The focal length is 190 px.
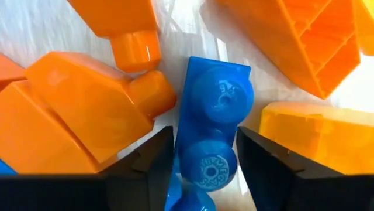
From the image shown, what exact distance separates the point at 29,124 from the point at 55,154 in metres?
0.022

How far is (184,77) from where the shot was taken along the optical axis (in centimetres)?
13.5

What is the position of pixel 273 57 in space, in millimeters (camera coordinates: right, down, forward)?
(57, -31, 124)

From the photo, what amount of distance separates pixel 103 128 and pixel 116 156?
1.40 inches

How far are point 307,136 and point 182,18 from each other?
0.108 metres

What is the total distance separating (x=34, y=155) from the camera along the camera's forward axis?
0.110m

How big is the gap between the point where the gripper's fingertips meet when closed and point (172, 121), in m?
0.039

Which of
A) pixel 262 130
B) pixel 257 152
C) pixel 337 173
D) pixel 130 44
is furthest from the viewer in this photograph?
pixel 262 130

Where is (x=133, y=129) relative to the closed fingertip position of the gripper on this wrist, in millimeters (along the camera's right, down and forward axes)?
(-41, -5, 0)

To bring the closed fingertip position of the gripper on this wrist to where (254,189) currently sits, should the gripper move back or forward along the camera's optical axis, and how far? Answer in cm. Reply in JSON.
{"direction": "back", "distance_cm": 2.6}

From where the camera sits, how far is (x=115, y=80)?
104 millimetres

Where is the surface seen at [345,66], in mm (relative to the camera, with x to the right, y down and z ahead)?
(95, -23, 112)

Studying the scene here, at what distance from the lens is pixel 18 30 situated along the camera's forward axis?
0.122m

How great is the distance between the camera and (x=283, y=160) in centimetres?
6.6

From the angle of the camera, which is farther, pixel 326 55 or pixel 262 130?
pixel 262 130

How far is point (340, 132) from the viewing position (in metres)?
0.105

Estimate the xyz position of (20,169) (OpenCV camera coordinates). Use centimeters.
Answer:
(-9.9, 3.7, 11.1)

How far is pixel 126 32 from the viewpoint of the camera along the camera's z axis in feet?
0.322

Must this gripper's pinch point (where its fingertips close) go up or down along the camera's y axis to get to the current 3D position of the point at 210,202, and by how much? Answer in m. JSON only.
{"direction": "down", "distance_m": 0.055}

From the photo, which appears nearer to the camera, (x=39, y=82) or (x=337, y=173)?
(x=337, y=173)

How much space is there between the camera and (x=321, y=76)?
11.4cm

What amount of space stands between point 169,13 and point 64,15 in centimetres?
6.8

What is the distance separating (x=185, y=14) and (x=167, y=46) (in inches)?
0.94

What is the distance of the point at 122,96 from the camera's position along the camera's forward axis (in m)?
0.105

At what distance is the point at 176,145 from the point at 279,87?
3.57 inches

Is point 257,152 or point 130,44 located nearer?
point 257,152

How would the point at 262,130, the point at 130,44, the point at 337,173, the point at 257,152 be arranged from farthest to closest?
the point at 262,130 → the point at 130,44 → the point at 257,152 → the point at 337,173
